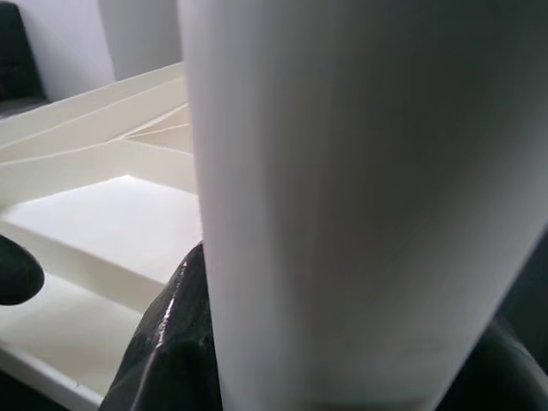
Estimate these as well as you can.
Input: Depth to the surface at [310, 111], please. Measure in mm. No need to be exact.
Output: 42
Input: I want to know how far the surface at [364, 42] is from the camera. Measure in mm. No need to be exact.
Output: 38
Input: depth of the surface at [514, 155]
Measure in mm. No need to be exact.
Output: 45
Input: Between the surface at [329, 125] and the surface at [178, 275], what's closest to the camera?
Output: surface at [329, 125]
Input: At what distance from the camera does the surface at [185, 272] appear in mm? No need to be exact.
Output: 68
